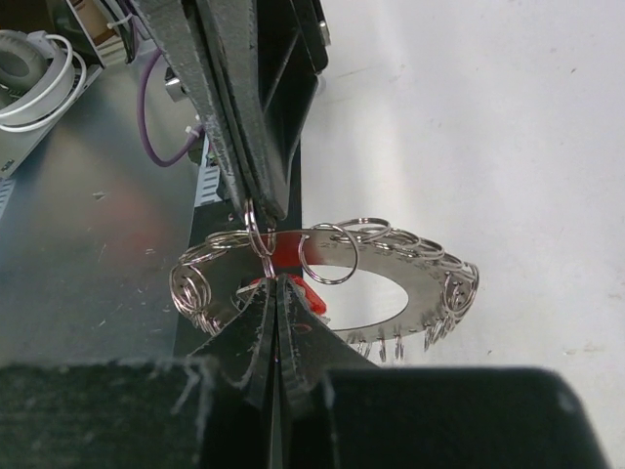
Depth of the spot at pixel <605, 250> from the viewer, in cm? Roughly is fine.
Roughly 33 cm.
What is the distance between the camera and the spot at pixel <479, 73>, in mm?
Looks like 450 mm.
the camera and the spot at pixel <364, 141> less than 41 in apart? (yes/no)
Yes.
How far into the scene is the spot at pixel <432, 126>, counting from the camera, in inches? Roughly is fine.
The depth is 17 in.
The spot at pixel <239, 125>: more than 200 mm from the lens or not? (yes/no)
No.
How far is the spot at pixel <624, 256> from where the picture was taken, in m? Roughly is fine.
That's 0.32 m.
